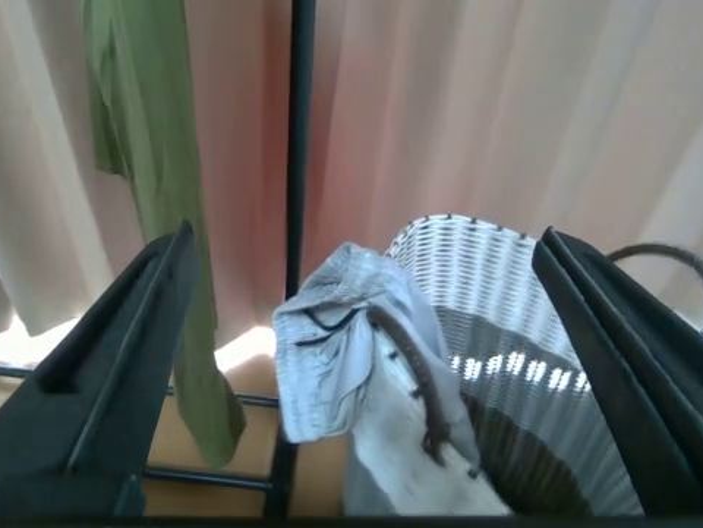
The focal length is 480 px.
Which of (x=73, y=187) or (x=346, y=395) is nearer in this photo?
(x=346, y=395)

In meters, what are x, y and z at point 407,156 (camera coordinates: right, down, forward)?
(0.089, -0.171, 0.762)

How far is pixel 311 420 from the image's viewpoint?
470 mm

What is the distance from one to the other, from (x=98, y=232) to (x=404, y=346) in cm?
64.2

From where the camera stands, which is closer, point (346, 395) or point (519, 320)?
point (346, 395)

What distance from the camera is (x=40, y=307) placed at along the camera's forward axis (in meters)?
0.87

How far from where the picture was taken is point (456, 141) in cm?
75.8

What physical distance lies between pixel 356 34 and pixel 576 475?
2.252ft

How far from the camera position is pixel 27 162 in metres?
0.69

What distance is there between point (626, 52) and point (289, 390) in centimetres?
67.3

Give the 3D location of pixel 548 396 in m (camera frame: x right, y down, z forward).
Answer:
(0.280, 0.189, 0.686)

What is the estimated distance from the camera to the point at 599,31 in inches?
26.62

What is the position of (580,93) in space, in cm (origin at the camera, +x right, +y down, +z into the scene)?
(34.9, -26.1, 73.6)

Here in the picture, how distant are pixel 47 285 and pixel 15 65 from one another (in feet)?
1.28

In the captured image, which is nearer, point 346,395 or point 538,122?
point 346,395

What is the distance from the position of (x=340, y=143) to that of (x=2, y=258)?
61.7cm

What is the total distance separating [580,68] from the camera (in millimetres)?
709

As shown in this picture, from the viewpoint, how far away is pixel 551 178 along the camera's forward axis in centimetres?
83.3

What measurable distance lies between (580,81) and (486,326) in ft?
1.29

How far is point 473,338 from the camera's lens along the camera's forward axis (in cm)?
72.6

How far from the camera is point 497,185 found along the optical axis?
826 millimetres
